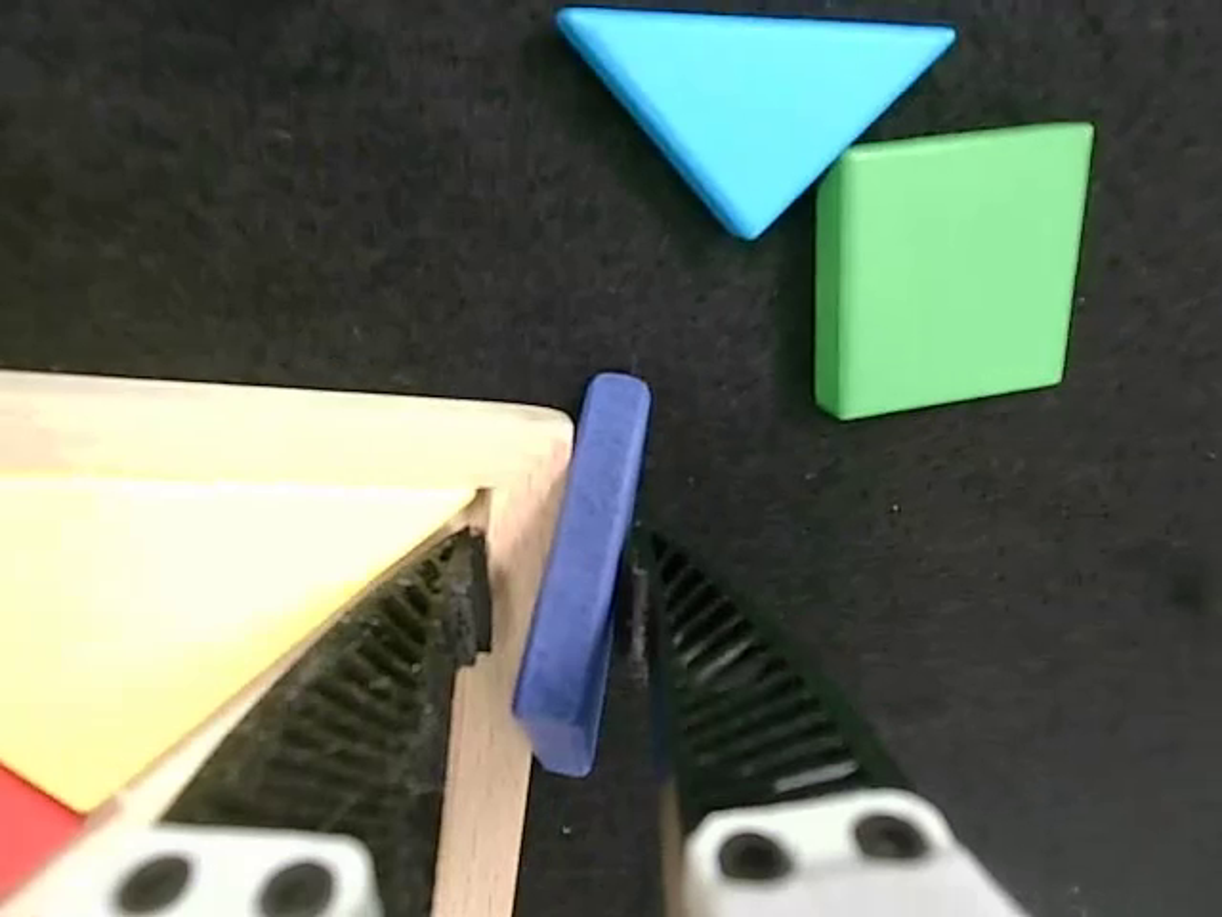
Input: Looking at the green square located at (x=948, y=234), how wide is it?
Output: about 3.7 centimeters
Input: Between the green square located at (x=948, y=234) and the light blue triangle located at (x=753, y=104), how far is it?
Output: about 3.3 centimeters
